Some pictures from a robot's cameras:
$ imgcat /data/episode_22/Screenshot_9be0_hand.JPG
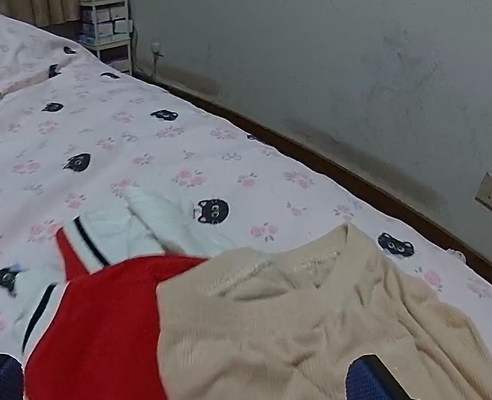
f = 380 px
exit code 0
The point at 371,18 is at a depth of 97.2 centimeters.
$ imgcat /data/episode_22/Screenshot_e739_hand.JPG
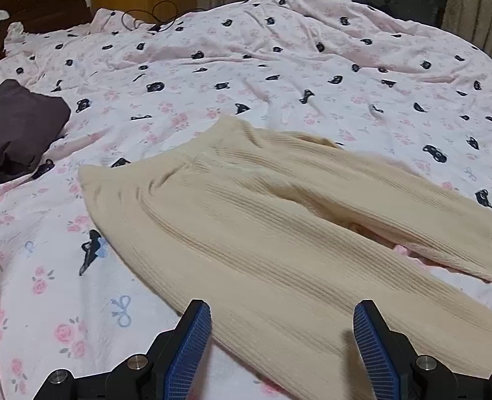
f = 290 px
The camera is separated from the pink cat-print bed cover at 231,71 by 55.5 centimeters.
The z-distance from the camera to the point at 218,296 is 14.0 centimeters.
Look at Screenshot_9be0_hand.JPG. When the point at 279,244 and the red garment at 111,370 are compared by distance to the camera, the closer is the red garment at 111,370.
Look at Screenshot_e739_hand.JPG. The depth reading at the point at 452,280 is 14.9 centimeters.
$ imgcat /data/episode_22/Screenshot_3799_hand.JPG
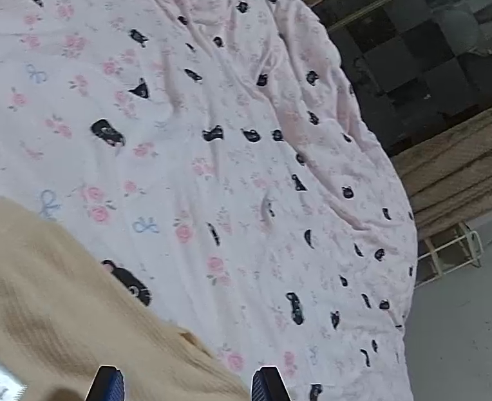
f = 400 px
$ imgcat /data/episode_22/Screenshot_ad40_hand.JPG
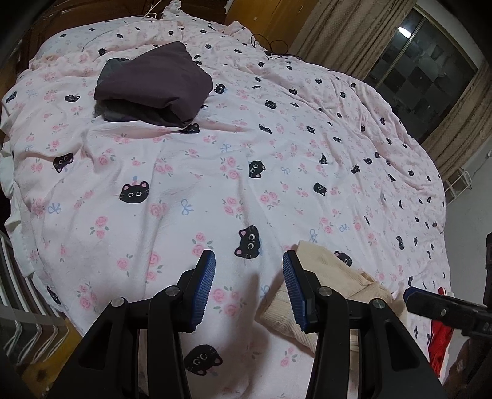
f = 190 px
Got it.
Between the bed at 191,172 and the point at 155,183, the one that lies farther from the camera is the bed at 191,172.
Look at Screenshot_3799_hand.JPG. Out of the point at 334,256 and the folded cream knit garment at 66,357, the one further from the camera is the point at 334,256.
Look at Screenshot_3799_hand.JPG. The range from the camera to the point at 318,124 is 82.2 centimeters.
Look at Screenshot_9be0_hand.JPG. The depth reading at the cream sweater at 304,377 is 19.6 centimeters.
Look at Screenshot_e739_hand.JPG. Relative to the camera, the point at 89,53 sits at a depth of 66.8 centimeters.
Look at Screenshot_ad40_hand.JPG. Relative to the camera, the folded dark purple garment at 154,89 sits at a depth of 19.8 centimeters.
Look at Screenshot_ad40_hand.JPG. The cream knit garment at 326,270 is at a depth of 18.1 centimeters.
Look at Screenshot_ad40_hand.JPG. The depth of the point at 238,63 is 56.0 centimeters.
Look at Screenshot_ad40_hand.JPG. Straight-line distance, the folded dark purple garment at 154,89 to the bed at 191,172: 13.7 centimeters.
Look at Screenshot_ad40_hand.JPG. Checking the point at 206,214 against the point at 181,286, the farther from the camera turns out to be the point at 206,214.
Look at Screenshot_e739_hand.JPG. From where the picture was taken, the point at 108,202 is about 19.2 centimeters away.
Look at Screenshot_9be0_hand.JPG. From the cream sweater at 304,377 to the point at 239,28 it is 134.1 centimeters.
